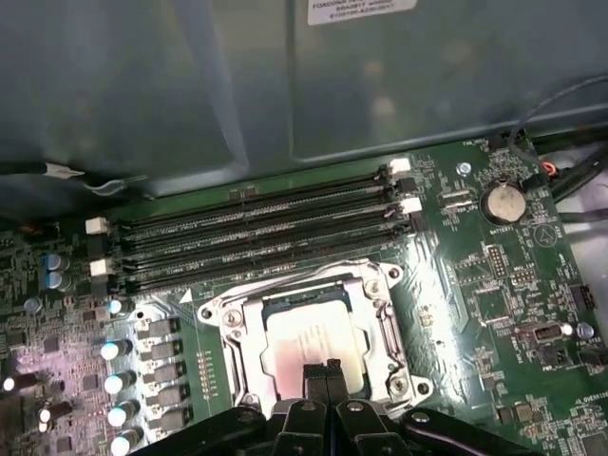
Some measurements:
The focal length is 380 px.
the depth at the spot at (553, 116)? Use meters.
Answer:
0.203 meters
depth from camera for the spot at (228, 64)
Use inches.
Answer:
4.3 inches
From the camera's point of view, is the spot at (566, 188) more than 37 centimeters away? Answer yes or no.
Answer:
no
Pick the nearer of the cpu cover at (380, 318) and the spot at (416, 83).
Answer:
the spot at (416, 83)
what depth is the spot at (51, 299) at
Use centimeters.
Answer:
18.2 centimeters
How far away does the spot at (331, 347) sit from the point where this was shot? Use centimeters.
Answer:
17.4 centimeters
